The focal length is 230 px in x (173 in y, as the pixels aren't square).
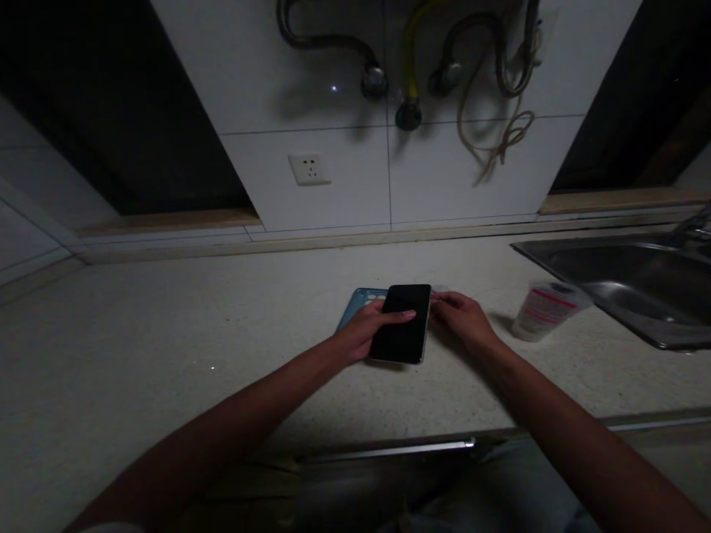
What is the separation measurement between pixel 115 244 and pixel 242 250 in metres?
0.38

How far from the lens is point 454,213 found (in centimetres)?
64.5

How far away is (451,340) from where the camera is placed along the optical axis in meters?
0.34

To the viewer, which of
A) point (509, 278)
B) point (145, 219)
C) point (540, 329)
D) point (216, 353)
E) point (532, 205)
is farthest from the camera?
point (145, 219)

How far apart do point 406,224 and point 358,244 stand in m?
0.17

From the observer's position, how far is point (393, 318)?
31.9 centimetres

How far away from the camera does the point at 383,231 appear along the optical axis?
694 mm

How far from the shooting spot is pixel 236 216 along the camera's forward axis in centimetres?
73.2

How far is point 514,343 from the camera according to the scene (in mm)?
343

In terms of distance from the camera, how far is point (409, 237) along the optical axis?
0.70 metres

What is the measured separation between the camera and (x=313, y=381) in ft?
1.00

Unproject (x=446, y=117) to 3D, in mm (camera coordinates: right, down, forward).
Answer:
(198, -431, 487)

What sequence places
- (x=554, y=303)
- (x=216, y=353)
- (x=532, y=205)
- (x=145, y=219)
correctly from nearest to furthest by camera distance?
1. (x=554, y=303)
2. (x=216, y=353)
3. (x=532, y=205)
4. (x=145, y=219)

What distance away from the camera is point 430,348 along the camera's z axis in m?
0.35

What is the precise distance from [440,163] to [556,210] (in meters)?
0.45

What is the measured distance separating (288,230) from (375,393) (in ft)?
1.89

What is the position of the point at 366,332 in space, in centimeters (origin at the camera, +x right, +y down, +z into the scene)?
(1.6, 12.0, 31.2)

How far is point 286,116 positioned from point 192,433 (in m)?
0.69

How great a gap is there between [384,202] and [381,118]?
9.20 inches

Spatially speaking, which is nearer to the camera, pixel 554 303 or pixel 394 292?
pixel 554 303

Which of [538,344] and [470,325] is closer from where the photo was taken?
[470,325]

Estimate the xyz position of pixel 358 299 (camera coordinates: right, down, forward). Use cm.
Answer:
(0.7, 9.0, 47.8)

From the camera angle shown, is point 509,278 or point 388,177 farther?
point 388,177
